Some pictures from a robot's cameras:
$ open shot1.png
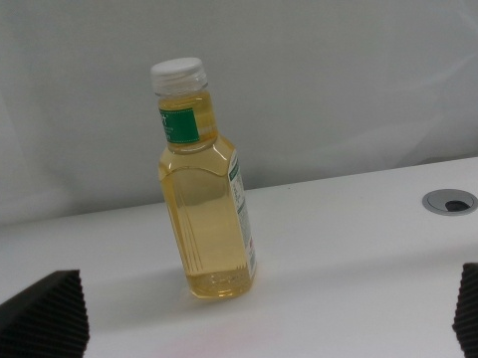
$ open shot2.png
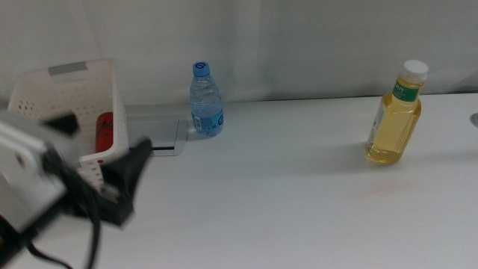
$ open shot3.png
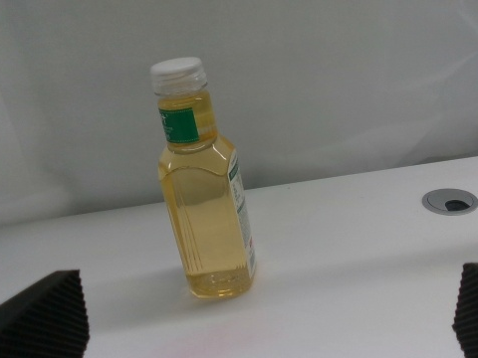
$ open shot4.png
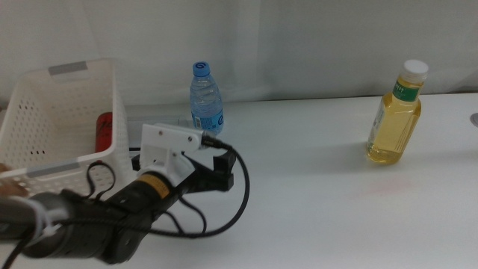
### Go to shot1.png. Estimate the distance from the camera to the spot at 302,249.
0.447 meters

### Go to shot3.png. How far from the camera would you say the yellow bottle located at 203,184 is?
0.338 meters

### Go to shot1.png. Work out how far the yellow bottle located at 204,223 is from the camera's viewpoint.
0.356 meters

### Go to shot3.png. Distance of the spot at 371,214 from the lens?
0.485 meters

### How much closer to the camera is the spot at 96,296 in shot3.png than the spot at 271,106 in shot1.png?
0.128 meters

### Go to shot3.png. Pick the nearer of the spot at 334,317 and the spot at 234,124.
the spot at 334,317

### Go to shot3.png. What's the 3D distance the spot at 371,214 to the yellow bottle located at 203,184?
0.228 meters

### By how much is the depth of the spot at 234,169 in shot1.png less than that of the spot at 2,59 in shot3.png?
0.163 meters

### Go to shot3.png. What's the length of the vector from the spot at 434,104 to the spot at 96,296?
0.465 meters

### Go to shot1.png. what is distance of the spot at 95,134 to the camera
0.562 meters

